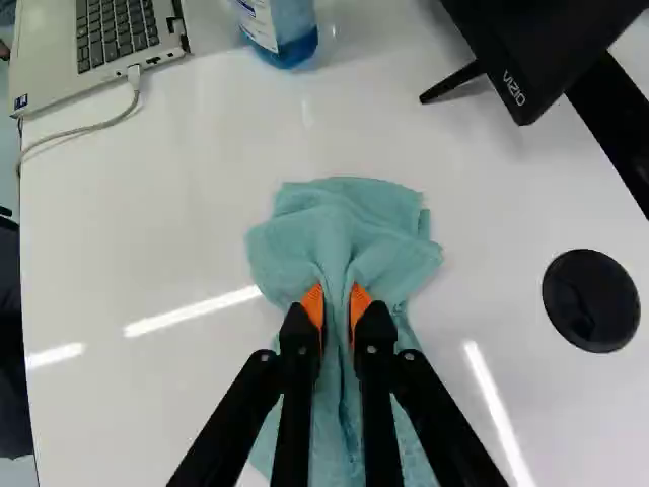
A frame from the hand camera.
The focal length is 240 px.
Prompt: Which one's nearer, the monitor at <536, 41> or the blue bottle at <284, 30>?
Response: monitor

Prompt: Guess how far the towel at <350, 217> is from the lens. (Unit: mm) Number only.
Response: 189

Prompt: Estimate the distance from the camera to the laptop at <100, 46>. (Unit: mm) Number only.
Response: 271

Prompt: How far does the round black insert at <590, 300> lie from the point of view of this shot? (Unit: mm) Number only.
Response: 203

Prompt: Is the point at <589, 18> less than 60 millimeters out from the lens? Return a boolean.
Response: false

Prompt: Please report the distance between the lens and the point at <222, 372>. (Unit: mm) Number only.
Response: 198

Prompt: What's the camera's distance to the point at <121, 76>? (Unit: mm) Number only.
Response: 264

